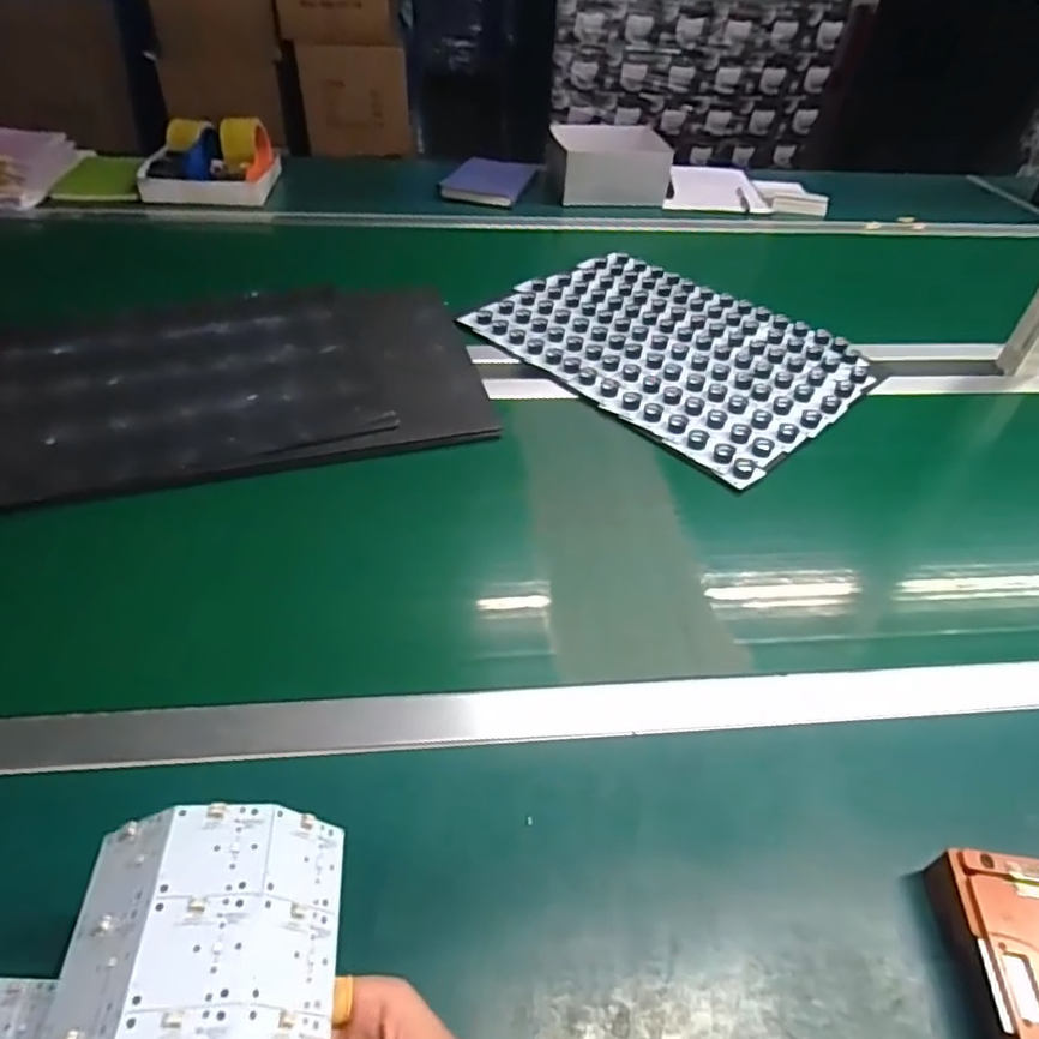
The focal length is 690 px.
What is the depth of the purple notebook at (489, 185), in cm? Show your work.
Edges: (442, 180), (525, 189)
Real size ~ 16.4 cm
Apparent size = sqrt((525 - 442)**2 + (189 - 180)**2) = 83 px
Depth = focal length * real size / apparent size = 690 * 16.4 / 83 = 136.3 cm
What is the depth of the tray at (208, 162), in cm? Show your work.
Edges: (139, 168), (282, 168)
Real size ~ 25.5 cm
Apparent size = 282 - 139 = 143 px
Depth = focal length * real size / apparent size = 690 * 25.5 / 143 = 123.0 cm
